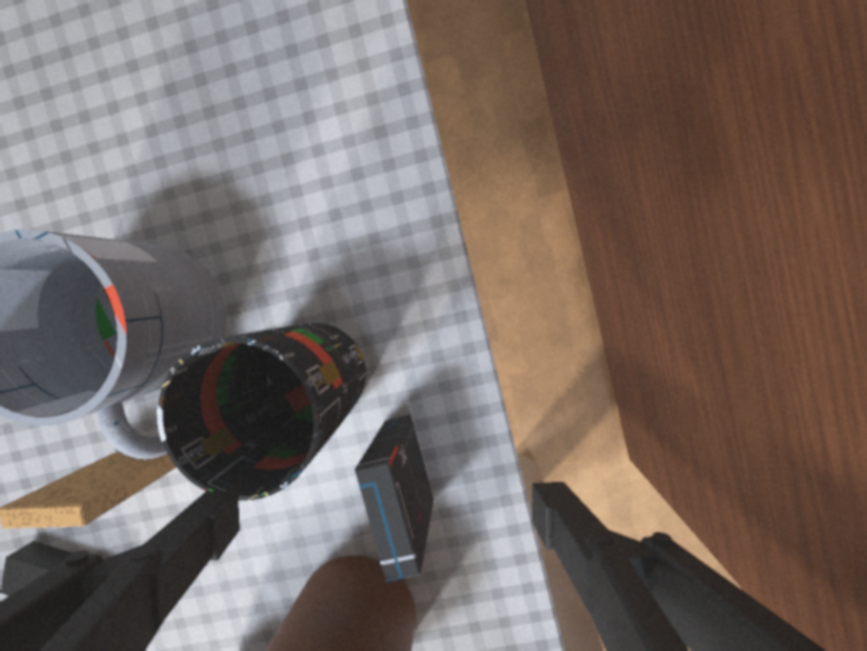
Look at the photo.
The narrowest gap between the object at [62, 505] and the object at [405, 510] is 5 in.
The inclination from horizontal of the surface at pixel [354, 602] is 89°.
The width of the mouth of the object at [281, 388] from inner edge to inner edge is 2 in.
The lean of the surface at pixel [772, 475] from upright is 0°.
